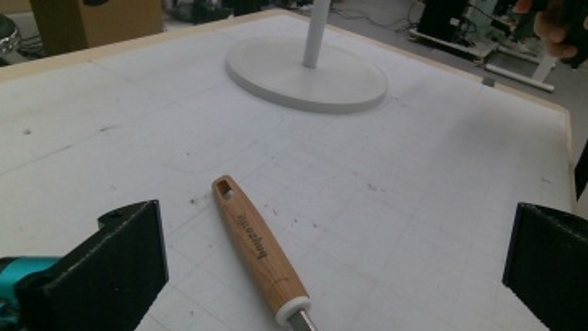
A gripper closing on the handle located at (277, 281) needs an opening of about 2.1 centimetres.
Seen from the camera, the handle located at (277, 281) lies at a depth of 19.0 centimetres.
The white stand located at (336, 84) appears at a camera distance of 43.0 centimetres.
